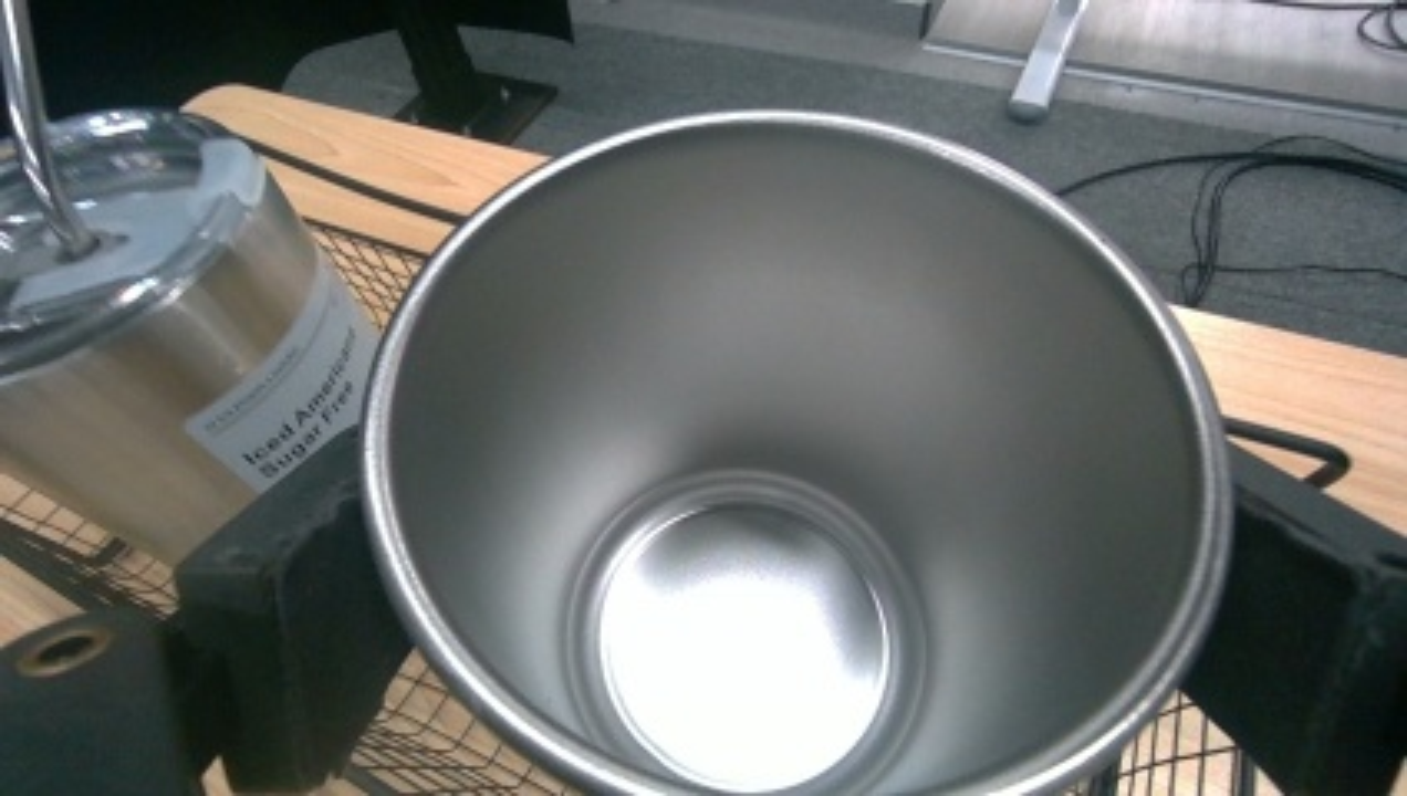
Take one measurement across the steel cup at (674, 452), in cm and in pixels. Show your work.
True size ≈ 8.0 cm
Edges: (363, 452), (1226, 452)
Size in pixels = 1226 - 363 = 863 px
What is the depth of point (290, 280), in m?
0.167
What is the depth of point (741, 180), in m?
0.091
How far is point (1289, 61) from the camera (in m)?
1.425
